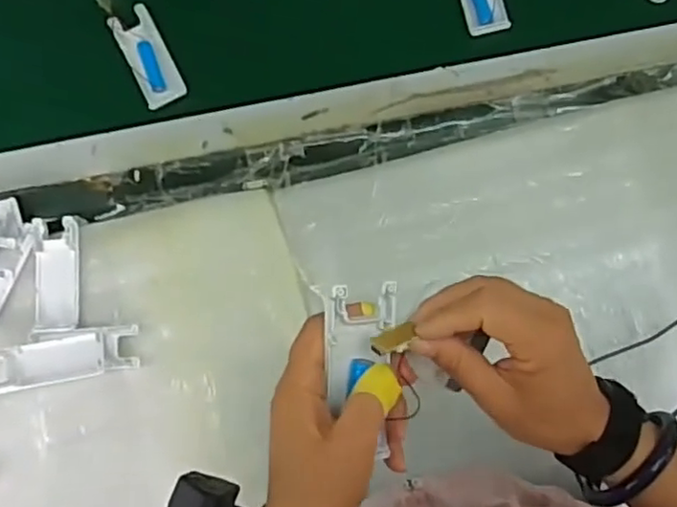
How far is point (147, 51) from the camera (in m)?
0.612
